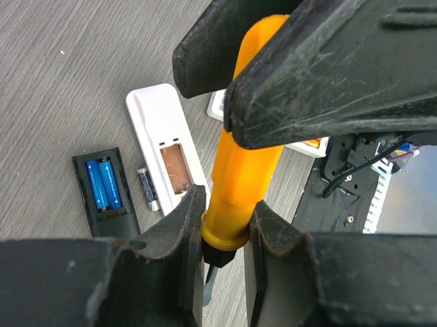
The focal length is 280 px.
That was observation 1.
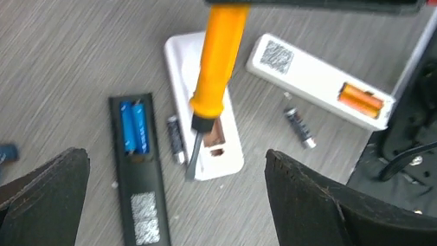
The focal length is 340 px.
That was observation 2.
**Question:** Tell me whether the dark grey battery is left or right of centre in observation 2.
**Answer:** Right

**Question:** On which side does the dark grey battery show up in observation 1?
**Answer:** Left

